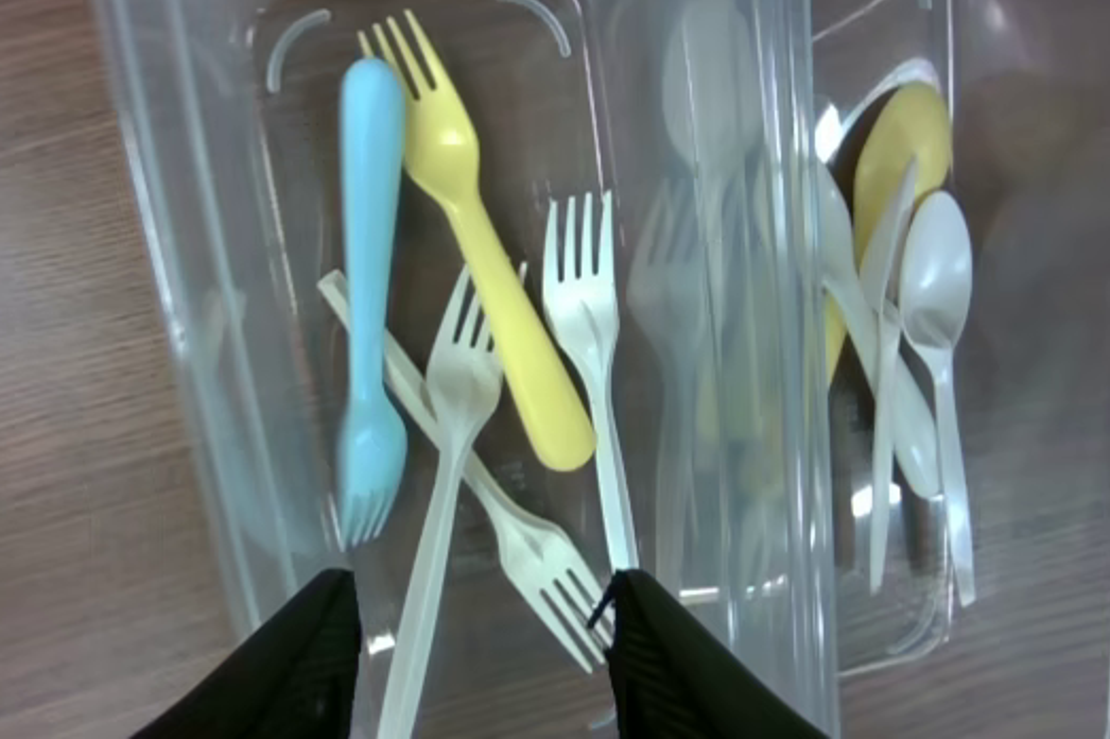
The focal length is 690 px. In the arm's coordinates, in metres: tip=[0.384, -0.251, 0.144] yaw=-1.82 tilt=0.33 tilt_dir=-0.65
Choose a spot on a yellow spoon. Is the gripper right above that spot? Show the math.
Yellow spoon: at (911, 130)
Going straight down, the gripper lands at: (431, 390)
Gap right in the picture: about 0.166 m
Gap up in the picture: about 0.093 m
Picture right, in the arm's axes = (cos(yaw), sin(yaw)) = (cos(-1.82), sin(-1.82)) = (-0.247, -0.969)
Picture up, in the arm's axes = (-sin(yaw), cos(yaw)) = (0.969, -0.247)
Move = gap right * picture right + gap up * picture up = 0.166 * (-0.247, -0.969) + 0.093 * (0.969, -0.247) = (0.049, -0.184) m
Goal = tip + move = (0.384, -0.251) + (0.049, -0.184) = (0.433, -0.435) m
Distance to move = sqrt(0.049^2 + (-0.184)^2) = 0.190 m
Lined up (within 0.02 m)? 0.190 >= 0.02, so no
